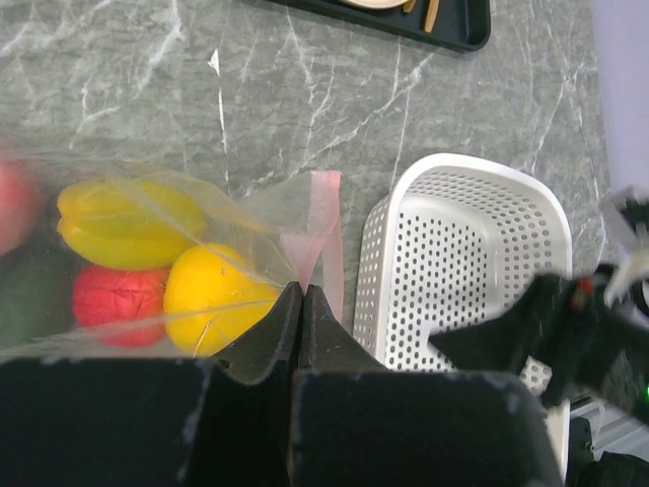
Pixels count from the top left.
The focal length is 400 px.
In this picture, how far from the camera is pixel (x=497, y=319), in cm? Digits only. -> 26
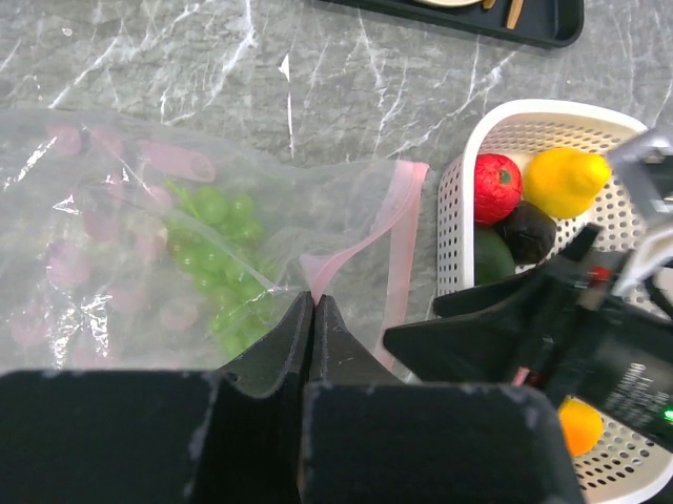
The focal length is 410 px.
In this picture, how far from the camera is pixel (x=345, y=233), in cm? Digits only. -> 38
